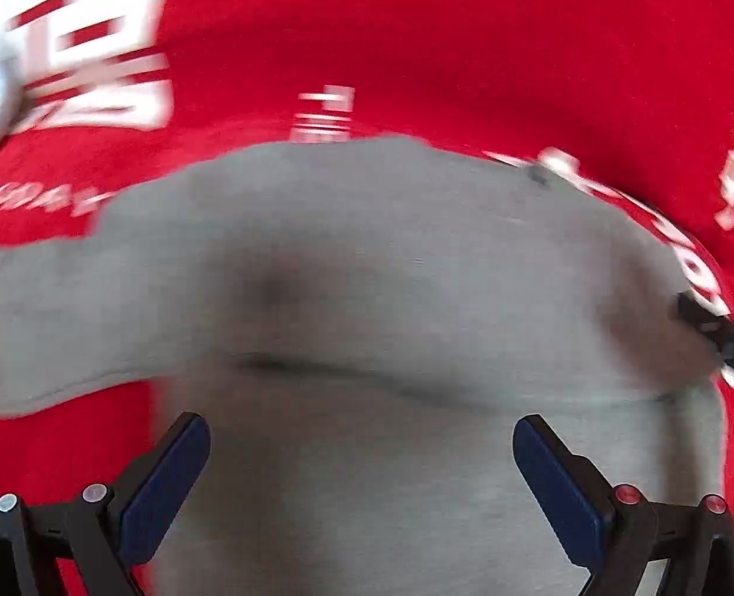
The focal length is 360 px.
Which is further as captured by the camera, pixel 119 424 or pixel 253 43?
pixel 253 43

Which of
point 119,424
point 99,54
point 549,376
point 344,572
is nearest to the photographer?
point 344,572

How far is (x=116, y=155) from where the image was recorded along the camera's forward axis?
0.265 m

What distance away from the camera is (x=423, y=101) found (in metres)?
0.292

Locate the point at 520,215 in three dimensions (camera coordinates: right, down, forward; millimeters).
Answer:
(124, -67, 269)

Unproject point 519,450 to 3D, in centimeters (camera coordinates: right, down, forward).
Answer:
(4.8, 4.8, 10.0)

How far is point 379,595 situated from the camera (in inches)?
4.83

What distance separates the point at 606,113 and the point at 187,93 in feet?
1.341

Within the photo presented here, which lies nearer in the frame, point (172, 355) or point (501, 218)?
point (172, 355)

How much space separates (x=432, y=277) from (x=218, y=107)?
0.905ft

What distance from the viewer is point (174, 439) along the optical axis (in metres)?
0.084

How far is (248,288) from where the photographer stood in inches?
7.31

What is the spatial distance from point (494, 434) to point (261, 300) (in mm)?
140

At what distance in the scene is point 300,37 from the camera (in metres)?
0.244

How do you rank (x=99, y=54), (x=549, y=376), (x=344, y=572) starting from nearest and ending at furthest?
1. (x=344, y=572)
2. (x=549, y=376)
3. (x=99, y=54)

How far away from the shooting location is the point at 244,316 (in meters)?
0.178

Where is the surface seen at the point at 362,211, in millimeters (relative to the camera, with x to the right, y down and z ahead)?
(-3, -57, 232)

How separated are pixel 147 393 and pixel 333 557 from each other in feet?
0.397

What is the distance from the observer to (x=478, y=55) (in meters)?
0.241

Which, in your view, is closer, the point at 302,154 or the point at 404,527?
the point at 404,527

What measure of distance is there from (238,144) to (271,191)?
106 millimetres

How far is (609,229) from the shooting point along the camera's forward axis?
28.5 centimetres

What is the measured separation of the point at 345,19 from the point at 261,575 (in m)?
0.364
